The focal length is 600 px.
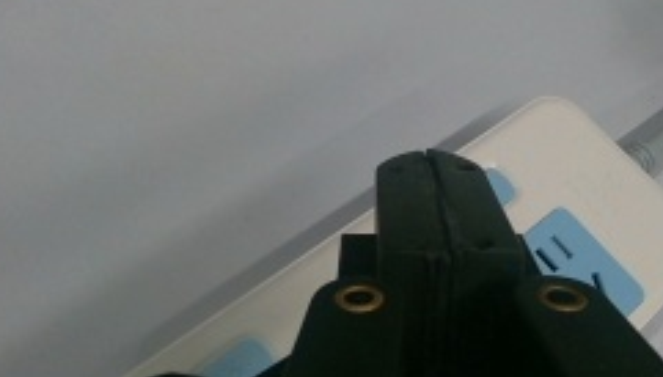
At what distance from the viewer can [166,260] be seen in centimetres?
18.4

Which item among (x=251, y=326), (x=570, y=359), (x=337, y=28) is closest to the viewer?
(x=570, y=359)

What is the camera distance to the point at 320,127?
21.0 centimetres

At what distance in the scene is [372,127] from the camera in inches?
8.38

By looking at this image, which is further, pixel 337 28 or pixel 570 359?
pixel 337 28

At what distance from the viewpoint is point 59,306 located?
0.573 feet

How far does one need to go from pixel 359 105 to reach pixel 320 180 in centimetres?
3.4

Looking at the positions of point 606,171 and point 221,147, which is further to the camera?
point 221,147

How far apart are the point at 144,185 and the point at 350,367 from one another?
14.7 cm

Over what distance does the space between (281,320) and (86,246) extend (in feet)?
0.23

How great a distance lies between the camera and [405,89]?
0.730ft

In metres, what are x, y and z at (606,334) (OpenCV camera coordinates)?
(0.030, 0.016, 0.064)

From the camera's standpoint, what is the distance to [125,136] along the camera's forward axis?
0.20 m

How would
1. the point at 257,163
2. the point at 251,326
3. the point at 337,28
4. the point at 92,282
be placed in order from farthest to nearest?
the point at 337,28
the point at 257,163
the point at 92,282
the point at 251,326

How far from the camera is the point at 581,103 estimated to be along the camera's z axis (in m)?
0.23

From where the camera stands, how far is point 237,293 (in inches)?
7.14

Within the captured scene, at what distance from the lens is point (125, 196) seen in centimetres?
19.1

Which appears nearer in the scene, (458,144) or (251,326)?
(251,326)

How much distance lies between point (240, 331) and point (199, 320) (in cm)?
3.4

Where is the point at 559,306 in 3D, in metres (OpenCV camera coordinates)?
(0.027, 0.014, 0.070)

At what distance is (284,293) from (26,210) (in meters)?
0.09

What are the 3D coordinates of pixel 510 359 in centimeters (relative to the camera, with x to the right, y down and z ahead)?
(2.2, 2.1, 7.4)
